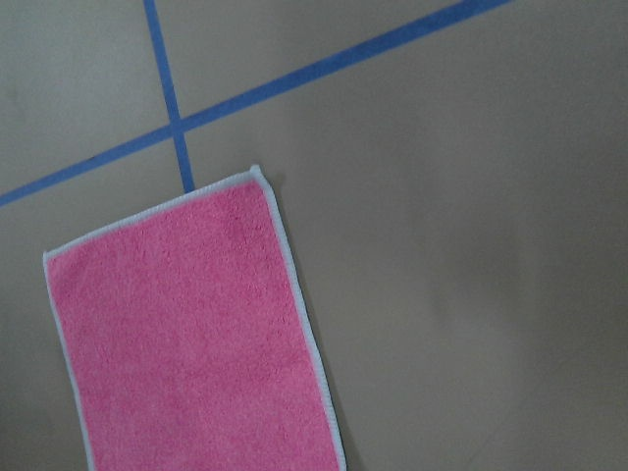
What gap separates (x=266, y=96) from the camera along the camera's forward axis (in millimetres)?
290

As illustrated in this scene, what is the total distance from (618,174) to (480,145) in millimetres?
63

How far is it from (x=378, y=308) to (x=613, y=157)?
5.54 inches

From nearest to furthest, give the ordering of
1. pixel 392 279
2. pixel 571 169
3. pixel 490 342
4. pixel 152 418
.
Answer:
pixel 571 169, pixel 490 342, pixel 392 279, pixel 152 418

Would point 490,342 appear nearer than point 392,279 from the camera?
Yes

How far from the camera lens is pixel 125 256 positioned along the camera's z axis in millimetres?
354

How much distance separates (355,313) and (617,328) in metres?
0.133

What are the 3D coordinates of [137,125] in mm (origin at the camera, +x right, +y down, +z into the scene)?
(-133, -82, 341)

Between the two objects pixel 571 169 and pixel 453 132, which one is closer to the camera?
pixel 571 169

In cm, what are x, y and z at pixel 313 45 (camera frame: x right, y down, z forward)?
(0.0, -11.4, 27.3)

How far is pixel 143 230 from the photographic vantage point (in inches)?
13.53

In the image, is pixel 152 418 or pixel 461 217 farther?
pixel 152 418

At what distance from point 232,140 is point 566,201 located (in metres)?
0.202

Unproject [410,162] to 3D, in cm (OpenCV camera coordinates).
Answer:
(5.4, -4.0, 25.1)

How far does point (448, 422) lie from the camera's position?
25.2 centimetres

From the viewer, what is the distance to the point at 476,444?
0.246 m

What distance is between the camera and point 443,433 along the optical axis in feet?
0.833

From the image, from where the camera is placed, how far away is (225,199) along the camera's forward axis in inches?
12.12

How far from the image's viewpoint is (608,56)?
0.207 m

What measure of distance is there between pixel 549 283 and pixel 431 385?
0.279 feet

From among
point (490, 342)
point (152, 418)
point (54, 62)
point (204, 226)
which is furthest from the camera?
point (54, 62)

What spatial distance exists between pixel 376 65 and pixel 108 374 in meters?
0.314

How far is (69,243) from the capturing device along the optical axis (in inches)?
15.16
